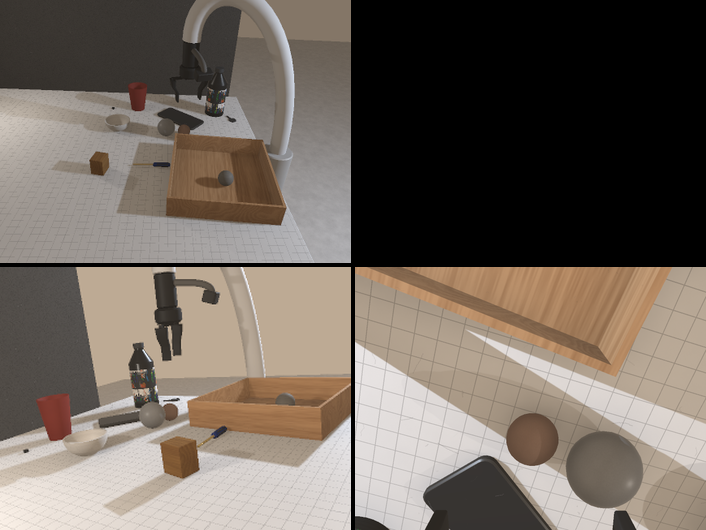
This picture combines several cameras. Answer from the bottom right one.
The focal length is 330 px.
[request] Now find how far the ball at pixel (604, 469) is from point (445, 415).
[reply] Around 13.3 cm.
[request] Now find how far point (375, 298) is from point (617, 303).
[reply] Around 17.2 cm.
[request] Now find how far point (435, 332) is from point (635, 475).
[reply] Around 17.6 cm.
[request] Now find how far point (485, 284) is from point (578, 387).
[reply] Around 10.2 cm.
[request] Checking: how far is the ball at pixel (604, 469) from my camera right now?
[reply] The depth is 21.9 cm.
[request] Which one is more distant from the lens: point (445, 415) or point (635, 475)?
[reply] point (445, 415)
